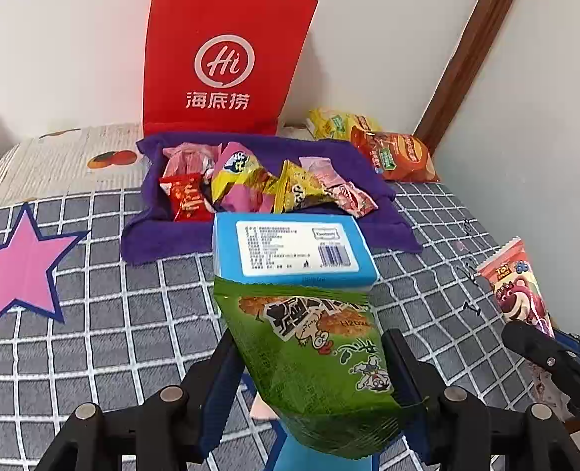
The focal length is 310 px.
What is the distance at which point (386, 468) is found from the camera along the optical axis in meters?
0.205

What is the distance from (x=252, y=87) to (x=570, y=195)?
0.665 metres

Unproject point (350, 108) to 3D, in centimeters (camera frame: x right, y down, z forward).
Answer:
(13.8, -30.2, 67.2)

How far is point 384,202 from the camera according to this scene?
449 millimetres

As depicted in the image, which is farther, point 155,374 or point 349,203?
point 349,203

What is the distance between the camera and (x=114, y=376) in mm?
214

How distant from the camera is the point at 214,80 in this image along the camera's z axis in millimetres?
400

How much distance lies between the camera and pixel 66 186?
348mm

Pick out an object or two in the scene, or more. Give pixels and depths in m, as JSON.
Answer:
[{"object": "blue box", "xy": [293, 254], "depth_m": 0.288}, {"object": "green snack bag", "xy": [318, 358], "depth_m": 0.086}, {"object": "red paper bag", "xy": [222, 60], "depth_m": 0.379}, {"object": "purple cloth", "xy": [381, 224], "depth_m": 0.394}]

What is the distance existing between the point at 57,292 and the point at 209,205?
0.680 ft

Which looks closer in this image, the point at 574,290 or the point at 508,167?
the point at 574,290

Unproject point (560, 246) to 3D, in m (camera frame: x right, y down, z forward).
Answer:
(0.592, 0.012, 0.477)

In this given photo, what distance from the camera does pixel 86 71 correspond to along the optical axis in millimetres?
389

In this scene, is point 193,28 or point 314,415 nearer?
point 314,415

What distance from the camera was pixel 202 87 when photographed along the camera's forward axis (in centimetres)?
40.3

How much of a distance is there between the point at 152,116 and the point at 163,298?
0.288 meters

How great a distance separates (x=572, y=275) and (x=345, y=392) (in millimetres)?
708

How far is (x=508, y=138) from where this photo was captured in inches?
22.47
